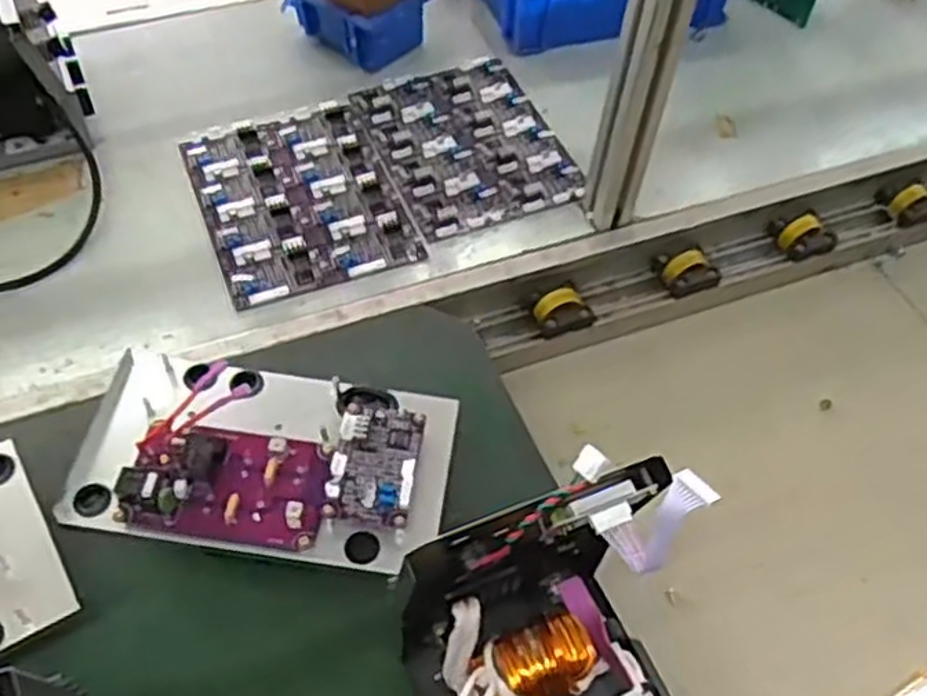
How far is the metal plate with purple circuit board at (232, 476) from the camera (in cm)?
64.3
